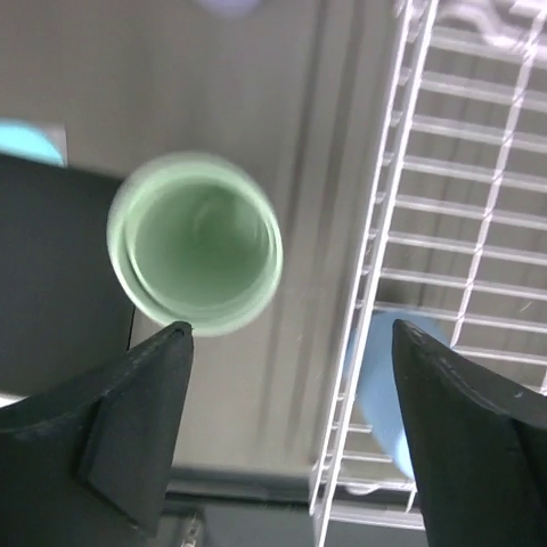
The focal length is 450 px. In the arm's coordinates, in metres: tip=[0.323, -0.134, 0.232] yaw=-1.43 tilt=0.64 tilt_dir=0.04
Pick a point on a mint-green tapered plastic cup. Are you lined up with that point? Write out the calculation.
Mint-green tapered plastic cup: at (194, 236)
Spot straight below the gripper: (279, 271)
Gap right in the image ≈ -0.062 m
Gap up in the image ≈ 0.001 m
Image right, in the arm's axes = (cos(yaw), sin(yaw)) = (cos(-1.43), sin(-1.43)) = (0.140, -0.990)
Image up, in the arm's axes = (-sin(yaw), cos(yaw)) = (0.990, 0.140)
Move = gap right × image right + gap up × image up = -0.062 × (0.140, -0.990) + 0.001 × (0.990, 0.140) = (-0.008, 0.062) m
New position = tip + move = (0.323, -0.134) + (-0.008, 0.062) = (0.315, -0.072) m
Distance to move = √((-0.008)² + 0.062²) = 0.063 m
Lined up (within 0.02 m)? 0.063 ≥ 0.02, so no
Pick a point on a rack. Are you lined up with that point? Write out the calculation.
Rack: at (505, 215)
Spot straight below the gripper: (279, 271)
Gap right in the image ≈ 0.189 m
Gap up in the image ≈ 0.014 m
Image right, in the arm's axes = (cos(yaw), sin(yaw)) = (cos(-1.43), sin(-1.43)) = (0.140, -0.990)
Image up, in the arm's axes = (-sin(yaw), cos(yaw)) = (0.990, 0.140)
Move = gap right × image right + gap up × image up = 0.189 × (0.140, -0.990) + 0.014 × (0.990, 0.140) = (0.040, -0.185) m
New position = tip + move = (0.323, -0.134) + (0.040, -0.185) = (0.363, -0.319) m
Distance to move = √(0.040² + (-0.185)²) = 0.189 m
Lined up (within 0.02 m)? 0.189 ≥ 0.02, so no
